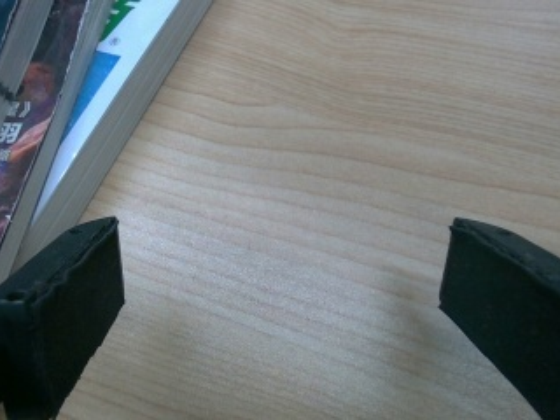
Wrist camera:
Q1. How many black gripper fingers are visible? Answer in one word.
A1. Two

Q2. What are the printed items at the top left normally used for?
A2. They are normally used for reading.

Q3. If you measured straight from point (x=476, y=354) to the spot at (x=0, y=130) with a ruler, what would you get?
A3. 0.156m.

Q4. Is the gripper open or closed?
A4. The gripper is open.

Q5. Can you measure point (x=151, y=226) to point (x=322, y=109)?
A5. 0.076m.

